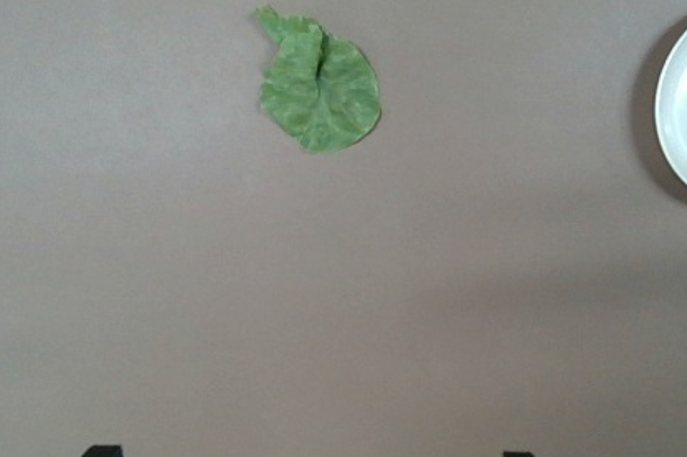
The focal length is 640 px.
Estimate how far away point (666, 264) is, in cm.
63.5
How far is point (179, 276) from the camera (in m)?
0.64
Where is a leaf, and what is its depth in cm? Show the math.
Location: (321, 84)
Edge pixels: (316, 22), (323, 152)
Size in the image = √((323 − 316)² + (152 − 22)²) = 130 px
Real size ≈ 12.1 cm
Distance = focal length × real size ÷ size in the image = 640 × 12.1 ÷ 130 = 59.6 cm
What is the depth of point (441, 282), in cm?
64.1
